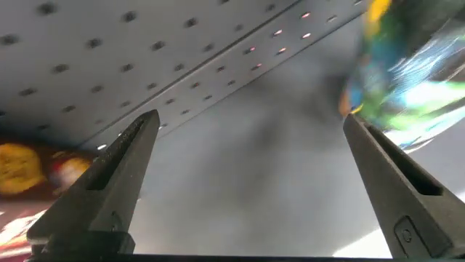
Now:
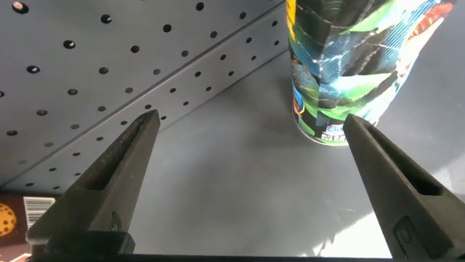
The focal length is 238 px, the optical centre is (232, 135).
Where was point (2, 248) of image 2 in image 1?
hidden
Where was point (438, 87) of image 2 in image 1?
out of view
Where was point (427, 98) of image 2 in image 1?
out of view
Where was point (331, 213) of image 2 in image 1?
hidden
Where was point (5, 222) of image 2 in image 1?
hidden
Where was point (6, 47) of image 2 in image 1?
out of view
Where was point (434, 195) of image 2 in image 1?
on the gripper
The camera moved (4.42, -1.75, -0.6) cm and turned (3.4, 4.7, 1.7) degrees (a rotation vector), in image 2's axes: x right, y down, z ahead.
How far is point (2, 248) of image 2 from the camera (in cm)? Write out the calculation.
Same point in image 1: hidden, so can't triangulate
Depth ~ 17.2 cm
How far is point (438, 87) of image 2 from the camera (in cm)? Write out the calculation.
Same point in image 1: out of view, so can't triangulate
Depth ~ 19.5 cm
